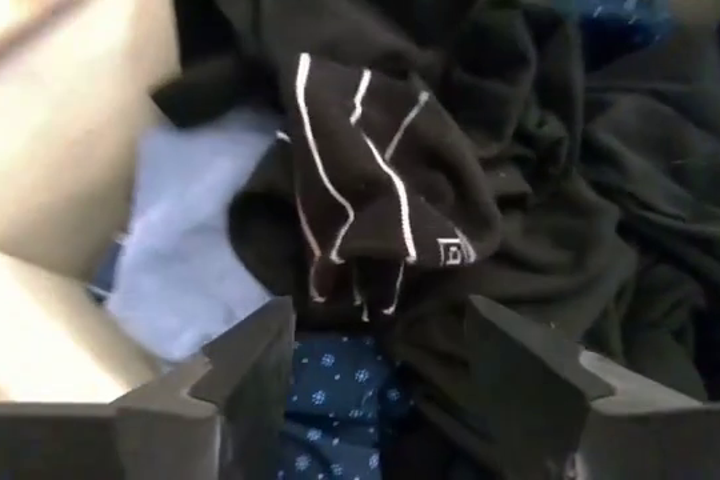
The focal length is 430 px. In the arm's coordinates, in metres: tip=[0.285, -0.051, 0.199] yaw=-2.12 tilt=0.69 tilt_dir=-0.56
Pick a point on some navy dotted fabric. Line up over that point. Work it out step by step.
Navy dotted fabric: pixel (336, 399)
Spot straight below the gripper: (361, 341)
Offset right in the image ≈ -0.009 m
Offset up in the image ≈ -0.021 m
Image right, in the arm's axes = (cos(yaw), sin(yaw)) = (cos(-2.12), sin(-2.12)) = (-0.522, -0.853)
Image up, in the arm's axes = (-sin(yaw), cos(yaw)) = (0.853, -0.522)
Move = offset right × image right + offset up × image up = -0.009 × (-0.522, -0.853) + (-0.021) × (0.853, -0.522) = (-0.013, 0.019) m
Target = tip + move = (0.285, -0.051) + (-0.013, 0.019) = (0.272, -0.032) m
Distance to move = √((-0.013)² + 0.019²) = 0.023 m
Lined up before moving (within 0.02 m)? 0.023 ≥ 0.02, so no
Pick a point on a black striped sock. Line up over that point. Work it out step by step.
Black striped sock: pixel (378, 174)
Spot straight below the gripper: (361, 341)
Offset right in the image ≈ 0.002 m
Offset up in the image ≈ 0.042 m
Image right, in the arm's axes = (cos(yaw), sin(yaw)) = (cos(-2.12), sin(-2.12)) = (-0.522, -0.853)
Image up, in the arm's axes = (-sin(yaw), cos(yaw)) = (0.853, -0.522)
Move = offset right × image right + offset up × image up = 0.002 × (-0.522, -0.853) + 0.042 × (0.853, -0.522) = (0.035, -0.024) m
Target = tip + move = (0.285, -0.051) + (0.035, -0.024) = (0.320, -0.075) m
Distance to move = √(0.035² + (-0.024)²) = 0.042 m
Lined up before moving (within 0.02 m)? 0.042 ≥ 0.02, so no
